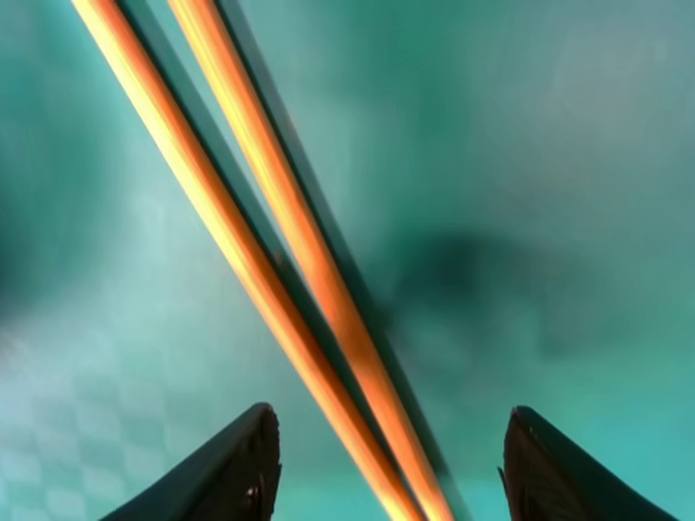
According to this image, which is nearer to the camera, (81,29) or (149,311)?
(81,29)

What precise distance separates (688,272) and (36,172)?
144 mm

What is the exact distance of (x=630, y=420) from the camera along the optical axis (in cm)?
11.2

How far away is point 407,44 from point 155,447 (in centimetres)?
12.6

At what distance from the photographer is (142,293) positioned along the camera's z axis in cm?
11.8

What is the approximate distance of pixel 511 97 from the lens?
0.087 metres

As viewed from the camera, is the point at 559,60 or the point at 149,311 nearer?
the point at 559,60

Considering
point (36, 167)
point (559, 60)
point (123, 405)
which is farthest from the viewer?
point (123, 405)

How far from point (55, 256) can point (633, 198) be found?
13.0 centimetres

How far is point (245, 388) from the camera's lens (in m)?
0.125

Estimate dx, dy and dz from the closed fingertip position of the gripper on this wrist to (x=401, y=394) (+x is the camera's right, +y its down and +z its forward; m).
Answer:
(0.006, 0.000, 0.025)

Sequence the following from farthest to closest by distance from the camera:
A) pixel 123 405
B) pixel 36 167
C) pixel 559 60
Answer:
1. pixel 123 405
2. pixel 36 167
3. pixel 559 60

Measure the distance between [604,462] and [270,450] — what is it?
8.9 centimetres

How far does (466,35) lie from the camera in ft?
0.276

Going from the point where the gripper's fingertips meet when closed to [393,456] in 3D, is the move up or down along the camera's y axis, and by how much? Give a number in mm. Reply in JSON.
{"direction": "down", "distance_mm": 20}

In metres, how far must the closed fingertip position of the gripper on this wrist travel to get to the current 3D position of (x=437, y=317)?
0.028

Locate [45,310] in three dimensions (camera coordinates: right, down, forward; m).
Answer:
(-0.075, 0.013, 0.124)

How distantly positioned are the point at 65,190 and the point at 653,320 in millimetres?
135

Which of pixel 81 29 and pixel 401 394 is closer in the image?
pixel 81 29

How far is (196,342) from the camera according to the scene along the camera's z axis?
0.122m

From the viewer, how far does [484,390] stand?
0.377ft

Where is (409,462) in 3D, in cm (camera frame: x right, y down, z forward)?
(1.7, 5.5, 12.6)

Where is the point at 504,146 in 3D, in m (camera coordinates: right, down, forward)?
(0.031, -0.023, 0.091)

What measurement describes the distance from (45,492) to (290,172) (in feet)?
0.442

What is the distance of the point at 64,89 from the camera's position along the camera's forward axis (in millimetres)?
100

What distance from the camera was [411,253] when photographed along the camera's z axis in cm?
10.3

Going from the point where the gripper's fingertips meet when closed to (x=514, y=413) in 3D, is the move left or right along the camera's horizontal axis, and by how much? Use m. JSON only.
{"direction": "right", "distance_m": 0.024}
